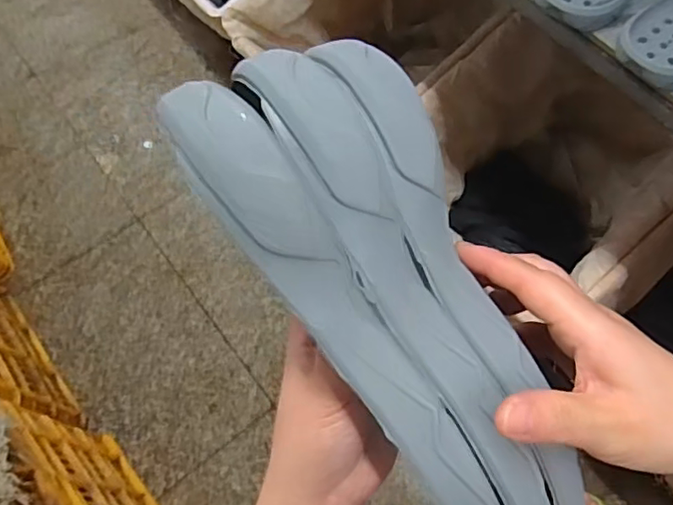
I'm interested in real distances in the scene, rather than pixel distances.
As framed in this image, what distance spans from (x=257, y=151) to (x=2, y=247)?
5.264 ft

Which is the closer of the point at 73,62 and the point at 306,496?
the point at 306,496

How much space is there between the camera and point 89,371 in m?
1.488

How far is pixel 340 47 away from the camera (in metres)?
0.264

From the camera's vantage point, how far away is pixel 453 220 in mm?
1305

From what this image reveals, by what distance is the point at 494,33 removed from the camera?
3.365ft

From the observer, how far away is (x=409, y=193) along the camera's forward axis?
0.851 feet

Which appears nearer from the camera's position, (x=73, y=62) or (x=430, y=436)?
(x=430, y=436)

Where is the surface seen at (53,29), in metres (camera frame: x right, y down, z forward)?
(-0.842, -0.693, 1.991)

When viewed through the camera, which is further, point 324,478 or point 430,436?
point 324,478

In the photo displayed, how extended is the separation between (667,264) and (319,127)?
0.913 meters

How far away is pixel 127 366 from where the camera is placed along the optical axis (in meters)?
1.485

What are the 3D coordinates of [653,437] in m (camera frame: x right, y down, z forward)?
(0.130, 0.076, 0.225)

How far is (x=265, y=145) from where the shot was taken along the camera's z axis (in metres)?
0.229

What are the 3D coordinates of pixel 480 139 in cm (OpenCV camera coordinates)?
(31.8, -24.7, 123.4)

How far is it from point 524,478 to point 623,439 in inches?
1.79

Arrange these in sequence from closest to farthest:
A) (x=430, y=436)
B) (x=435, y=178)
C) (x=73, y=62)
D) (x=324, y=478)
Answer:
(x=430, y=436)
(x=435, y=178)
(x=324, y=478)
(x=73, y=62)

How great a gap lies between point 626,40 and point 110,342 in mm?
1339

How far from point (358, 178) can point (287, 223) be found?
0.116ft

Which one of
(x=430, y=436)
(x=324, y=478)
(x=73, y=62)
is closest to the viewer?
(x=430, y=436)

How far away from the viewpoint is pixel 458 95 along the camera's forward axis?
3.532ft

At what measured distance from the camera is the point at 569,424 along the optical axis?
0.717 ft

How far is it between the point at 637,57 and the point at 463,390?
406 mm
